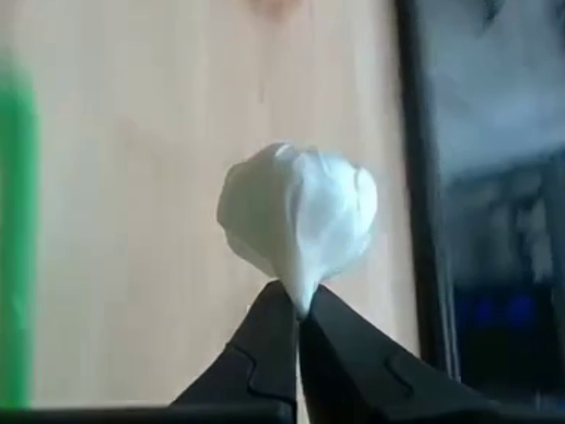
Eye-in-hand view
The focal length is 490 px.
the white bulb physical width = 3.1 centimetres
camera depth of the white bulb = 9.7 centimetres
